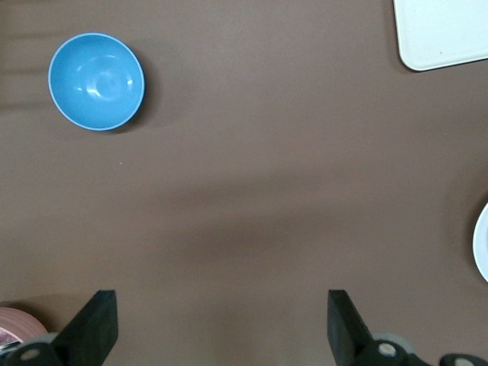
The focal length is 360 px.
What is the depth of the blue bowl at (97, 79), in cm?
50.8
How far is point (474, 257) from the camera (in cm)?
60.9
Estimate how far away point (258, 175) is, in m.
0.58
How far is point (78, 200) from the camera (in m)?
0.58
